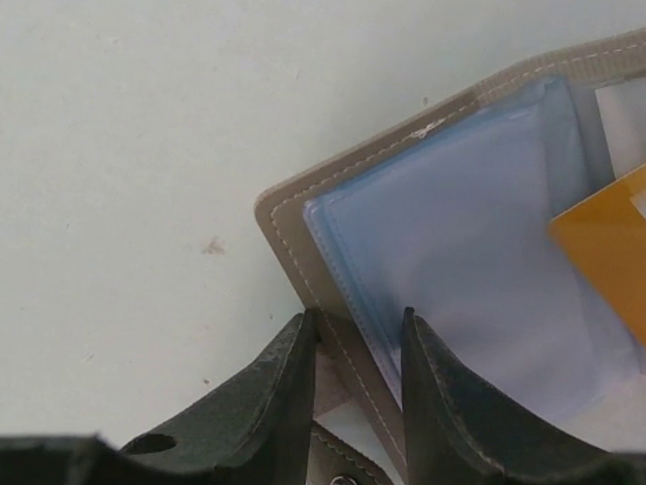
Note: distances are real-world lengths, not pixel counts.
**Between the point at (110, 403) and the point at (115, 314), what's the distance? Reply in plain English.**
I get 2.4 cm.

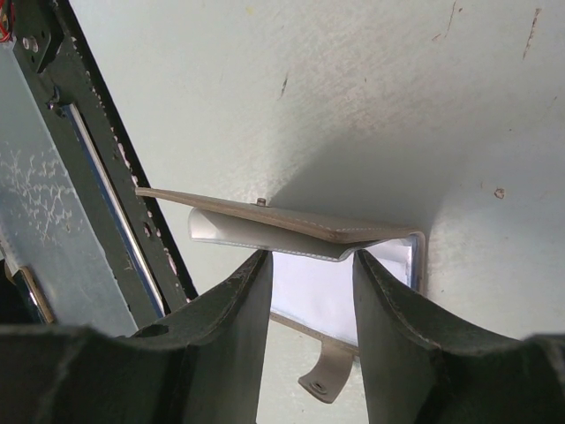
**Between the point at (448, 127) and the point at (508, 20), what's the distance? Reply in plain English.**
I get 4.2 cm.

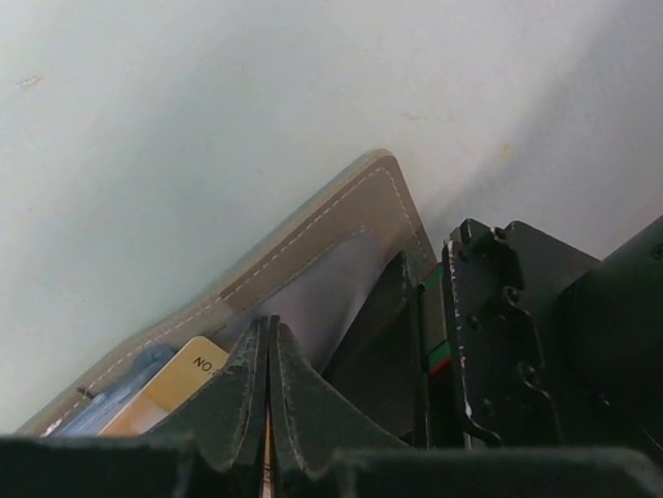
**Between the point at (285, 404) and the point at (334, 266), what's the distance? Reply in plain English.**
I get 8.0 cm.

